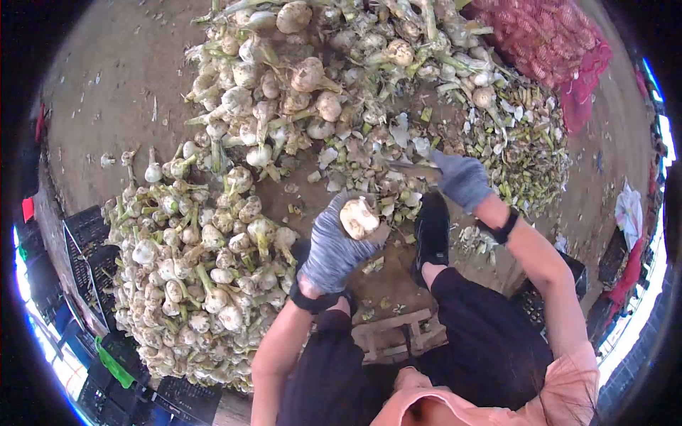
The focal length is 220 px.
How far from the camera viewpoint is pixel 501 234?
0.998 feet

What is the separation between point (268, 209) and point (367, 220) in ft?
1.05

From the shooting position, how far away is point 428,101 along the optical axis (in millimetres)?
441

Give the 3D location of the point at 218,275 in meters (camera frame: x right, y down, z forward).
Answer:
(-0.285, 0.129, 0.405)

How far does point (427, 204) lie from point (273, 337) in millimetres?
419

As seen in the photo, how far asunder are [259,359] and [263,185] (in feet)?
1.21

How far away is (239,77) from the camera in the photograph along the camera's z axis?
1.008ft

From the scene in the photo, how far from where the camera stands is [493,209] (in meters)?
0.31

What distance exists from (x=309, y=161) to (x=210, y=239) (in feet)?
0.93

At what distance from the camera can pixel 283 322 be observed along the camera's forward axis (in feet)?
0.92

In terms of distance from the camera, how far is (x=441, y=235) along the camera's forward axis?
48.4cm

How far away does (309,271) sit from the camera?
0.28 metres

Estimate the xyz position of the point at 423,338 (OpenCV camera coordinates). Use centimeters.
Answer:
(23.6, 38.6, 58.6)

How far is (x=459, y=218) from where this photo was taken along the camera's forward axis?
535 mm

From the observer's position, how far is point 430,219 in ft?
1.60

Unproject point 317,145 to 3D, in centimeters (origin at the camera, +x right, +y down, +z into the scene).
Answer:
(-6.7, -15.3, 45.1)
